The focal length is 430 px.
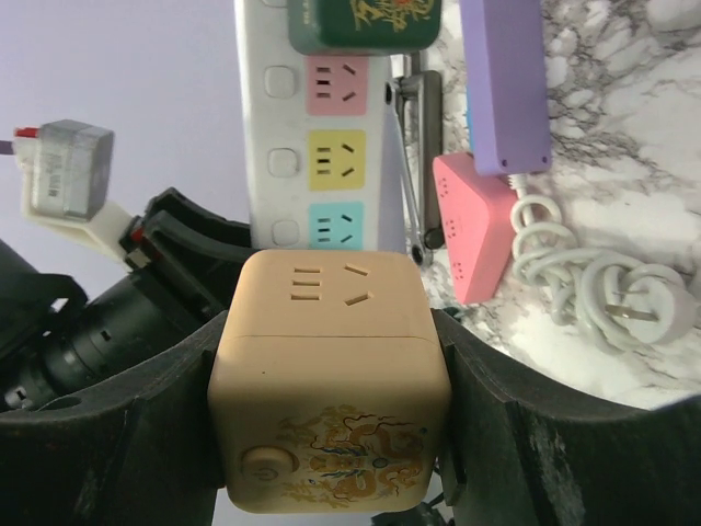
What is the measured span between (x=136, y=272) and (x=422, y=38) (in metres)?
0.176

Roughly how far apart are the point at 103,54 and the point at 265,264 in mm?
562

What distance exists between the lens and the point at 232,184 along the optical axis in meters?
0.594

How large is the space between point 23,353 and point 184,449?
0.206 meters

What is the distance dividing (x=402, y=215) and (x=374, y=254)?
537 mm

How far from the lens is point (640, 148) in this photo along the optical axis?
0.258 m

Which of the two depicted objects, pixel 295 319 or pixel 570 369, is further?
pixel 570 369

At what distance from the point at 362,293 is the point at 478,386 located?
4.1cm

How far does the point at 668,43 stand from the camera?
0.235m

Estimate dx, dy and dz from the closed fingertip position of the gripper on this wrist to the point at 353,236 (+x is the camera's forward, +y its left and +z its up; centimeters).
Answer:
(11.7, -0.6, 3.8)

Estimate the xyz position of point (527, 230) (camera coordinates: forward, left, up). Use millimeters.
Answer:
(314, -127, 25)

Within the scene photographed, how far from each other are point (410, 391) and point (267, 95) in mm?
178

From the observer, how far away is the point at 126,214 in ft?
0.783

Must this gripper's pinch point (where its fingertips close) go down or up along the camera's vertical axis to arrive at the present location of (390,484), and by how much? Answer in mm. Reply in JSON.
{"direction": "down", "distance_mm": 36}

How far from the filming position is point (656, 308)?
8.35 inches

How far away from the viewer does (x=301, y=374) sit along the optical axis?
93 millimetres

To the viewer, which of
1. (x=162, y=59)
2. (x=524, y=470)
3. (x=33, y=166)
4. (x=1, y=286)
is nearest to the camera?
(x=524, y=470)

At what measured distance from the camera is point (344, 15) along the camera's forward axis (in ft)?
0.564

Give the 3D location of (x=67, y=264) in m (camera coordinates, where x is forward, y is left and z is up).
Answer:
(0.552, 0.371, 0.001)

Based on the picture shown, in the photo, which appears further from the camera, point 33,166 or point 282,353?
point 33,166

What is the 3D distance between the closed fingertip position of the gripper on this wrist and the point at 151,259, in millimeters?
122

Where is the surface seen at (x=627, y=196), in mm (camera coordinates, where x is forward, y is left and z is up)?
(272, -175, 44)

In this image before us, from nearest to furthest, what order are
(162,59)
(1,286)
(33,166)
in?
(33,166), (1,286), (162,59)

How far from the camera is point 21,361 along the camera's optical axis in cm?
23.6

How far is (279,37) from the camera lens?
0.207 m

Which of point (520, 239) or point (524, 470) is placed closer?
point (524, 470)

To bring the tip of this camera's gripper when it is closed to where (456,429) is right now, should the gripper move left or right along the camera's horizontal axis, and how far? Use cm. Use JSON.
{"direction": "right", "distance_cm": 3.1}
